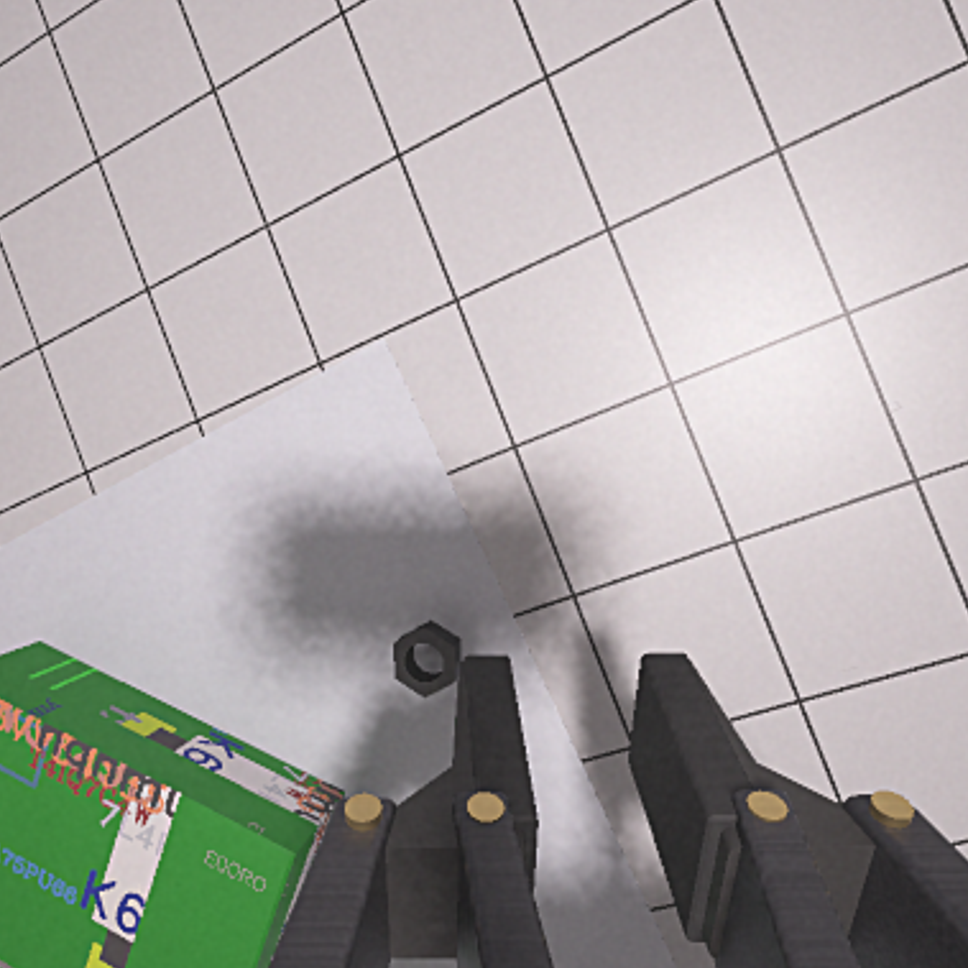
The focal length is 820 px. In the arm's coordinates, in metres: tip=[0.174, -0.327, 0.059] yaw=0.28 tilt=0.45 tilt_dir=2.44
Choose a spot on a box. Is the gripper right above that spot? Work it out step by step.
Box: at (93, 900)
Spot straight below the gripper: (592, 615)
Offset right in the picture ≈ -0.122 m
Offset up in the picture ≈ -0.072 m
Picture right, in the arm's axes = (cos(yaw), sin(yaw)) = (cos(0.28), sin(0.28)) = (0.961, 0.276)
Picture up, in the arm's axes = (-sin(yaw), cos(yaw)) = (-0.276, 0.961)
Move = offset right × picture right + offset up × picture up = -0.122 × (0.961, 0.276) + (-0.072) × (-0.276, 0.961) = (-0.097, -0.103) m
New position = tip + move = (0.174, -0.327) + (-0.097, -0.103) = (0.077, -0.430) m
Length of the move = √((-0.097)² + (-0.103)²) = 0.141 m
Lined up (within 0.02 m)? 0.141 ≥ 0.02, so no
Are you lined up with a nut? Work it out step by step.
Nut: at (409, 665)
Spot straight below the gripper: (592, 615)
Offset right in the picture ≈ -0.046 m
Offset up in the picture ≈ -0.014 m
Picture right, in the arm's axes = (cos(yaw), sin(yaw)) = (cos(0.28), sin(0.28)) = (0.961, 0.276)
Picture up, in the arm's axes = (-sin(yaw), cos(yaw)) = (-0.276, 0.961)
Move = offset right × picture right + offset up × picture up = -0.046 × (0.961, 0.276) + (-0.014) × (-0.276, 0.961) = (-0.040, -0.026) m
New position = tip + move = (0.174, -0.327) + (-0.040, -0.026) = (0.134, -0.353) m
Length of the move = √((-0.040)² + (-0.026)²) = 0.048 m
Lined up (within 0.02 m)? 0.048 ≥ 0.02, so no
